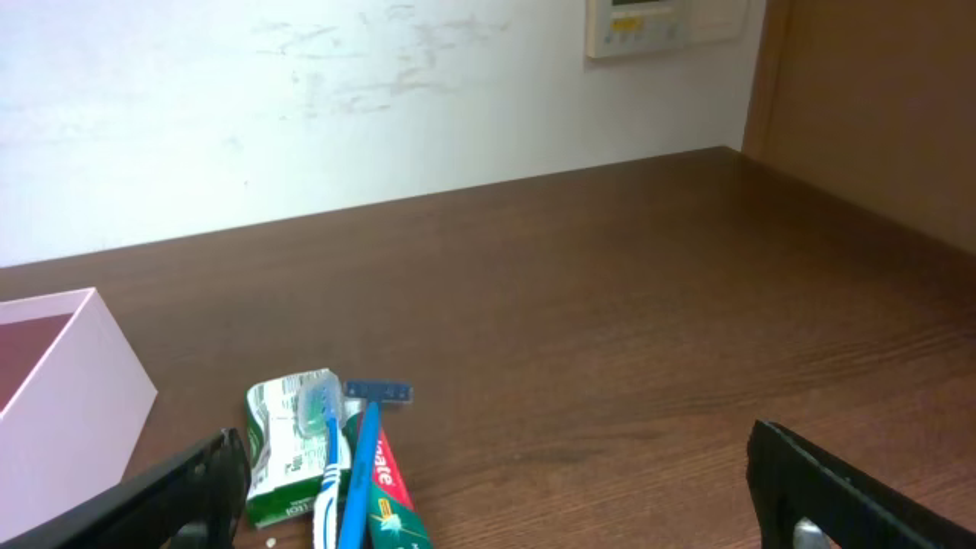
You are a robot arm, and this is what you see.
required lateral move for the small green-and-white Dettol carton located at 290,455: left
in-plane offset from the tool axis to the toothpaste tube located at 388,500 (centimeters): 5.0 to the left / 14.0 down
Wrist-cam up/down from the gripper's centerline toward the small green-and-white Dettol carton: down
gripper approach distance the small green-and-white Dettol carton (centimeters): 12.9
